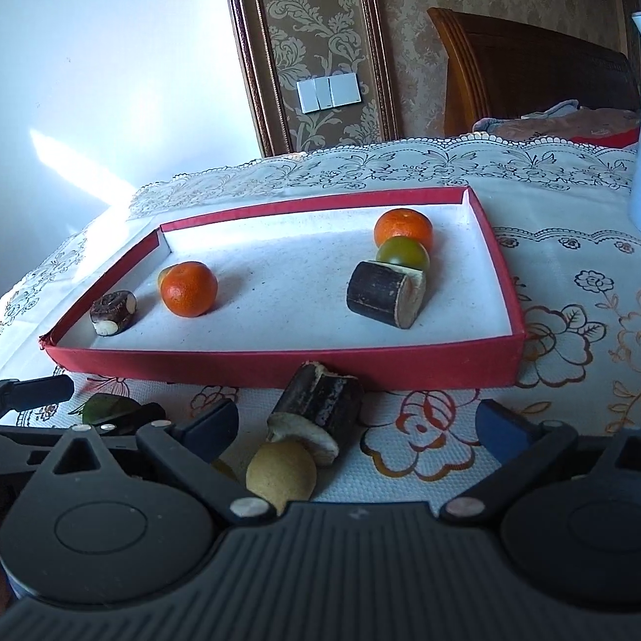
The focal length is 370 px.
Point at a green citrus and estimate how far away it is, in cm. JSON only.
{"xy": [402, 254], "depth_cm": 22.4}
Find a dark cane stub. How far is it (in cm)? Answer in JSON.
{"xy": [386, 295], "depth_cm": 19.2}
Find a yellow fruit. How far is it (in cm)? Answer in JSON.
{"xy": [282, 476], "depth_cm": 12.8}
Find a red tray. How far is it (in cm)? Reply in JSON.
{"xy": [280, 368], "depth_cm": 17.2}
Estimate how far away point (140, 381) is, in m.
0.21
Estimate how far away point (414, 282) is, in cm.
20.3
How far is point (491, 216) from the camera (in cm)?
31.1
